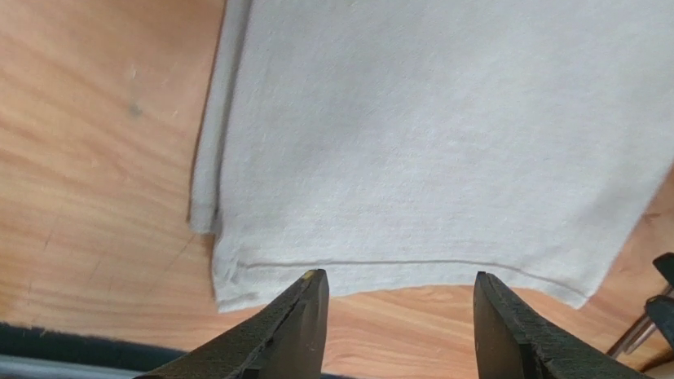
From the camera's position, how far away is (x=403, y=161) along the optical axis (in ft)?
0.830

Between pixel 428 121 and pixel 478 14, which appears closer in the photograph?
pixel 478 14

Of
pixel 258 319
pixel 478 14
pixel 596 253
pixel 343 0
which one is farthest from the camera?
pixel 596 253

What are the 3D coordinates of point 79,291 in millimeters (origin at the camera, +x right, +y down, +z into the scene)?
(-106, 43, 233)

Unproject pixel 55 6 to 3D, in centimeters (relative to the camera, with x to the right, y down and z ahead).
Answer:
(-8.3, -5.4, 17.2)

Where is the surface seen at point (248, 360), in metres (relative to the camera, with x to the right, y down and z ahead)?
(-0.014, 0.027, 0.084)

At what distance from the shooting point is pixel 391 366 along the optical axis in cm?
35.3

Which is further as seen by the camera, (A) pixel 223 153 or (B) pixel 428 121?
(B) pixel 428 121

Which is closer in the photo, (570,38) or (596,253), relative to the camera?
(570,38)

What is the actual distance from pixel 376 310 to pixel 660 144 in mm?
211

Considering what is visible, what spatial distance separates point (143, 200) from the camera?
0.718ft

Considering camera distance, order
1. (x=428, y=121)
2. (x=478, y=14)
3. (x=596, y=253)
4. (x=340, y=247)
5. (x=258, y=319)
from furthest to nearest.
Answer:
(x=596, y=253), (x=340, y=247), (x=428, y=121), (x=478, y=14), (x=258, y=319)

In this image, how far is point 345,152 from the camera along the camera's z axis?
238mm

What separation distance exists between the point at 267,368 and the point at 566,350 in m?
0.050

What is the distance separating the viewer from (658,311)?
0.876ft

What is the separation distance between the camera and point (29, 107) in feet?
0.609

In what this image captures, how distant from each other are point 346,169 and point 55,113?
11.3 centimetres

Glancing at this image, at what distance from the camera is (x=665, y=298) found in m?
0.270

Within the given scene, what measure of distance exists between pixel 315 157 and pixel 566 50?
13.2cm

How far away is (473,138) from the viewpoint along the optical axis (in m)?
0.259

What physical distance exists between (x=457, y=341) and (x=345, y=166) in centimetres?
19.0

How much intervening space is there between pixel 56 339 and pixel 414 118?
188 millimetres

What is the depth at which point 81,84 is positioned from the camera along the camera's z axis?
0.613 ft
